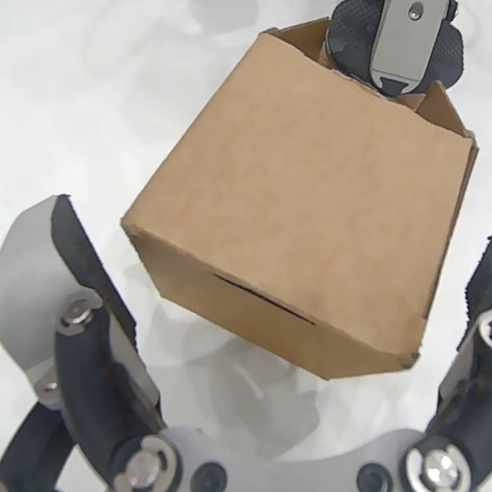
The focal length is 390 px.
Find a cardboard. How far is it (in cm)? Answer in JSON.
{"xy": [300, 215], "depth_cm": 10.3}
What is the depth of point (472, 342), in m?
0.084
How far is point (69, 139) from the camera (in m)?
0.183
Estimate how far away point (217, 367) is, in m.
0.153
